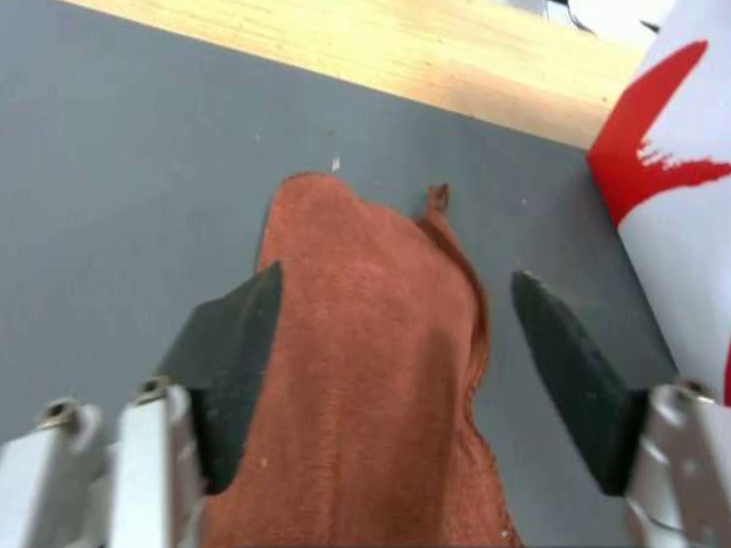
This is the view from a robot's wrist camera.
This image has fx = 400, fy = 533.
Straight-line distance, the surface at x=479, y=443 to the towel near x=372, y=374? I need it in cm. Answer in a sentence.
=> Taking depth into account, the surface at x=479, y=443 and the towel near x=372, y=374 are 5.2 cm apart.
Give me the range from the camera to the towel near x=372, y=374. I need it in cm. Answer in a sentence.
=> The towel near x=372, y=374 sits 16.9 cm from the camera.
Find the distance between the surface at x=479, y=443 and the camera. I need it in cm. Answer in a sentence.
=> The surface at x=479, y=443 sits 17.2 cm from the camera.
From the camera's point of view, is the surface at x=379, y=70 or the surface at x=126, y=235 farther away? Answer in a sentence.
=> Between the surface at x=126, y=235 and the surface at x=379, y=70, the more distant from the lens is the surface at x=379, y=70.
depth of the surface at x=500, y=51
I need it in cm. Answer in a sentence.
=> From the lens, the surface at x=500, y=51 is about 43.5 cm away.
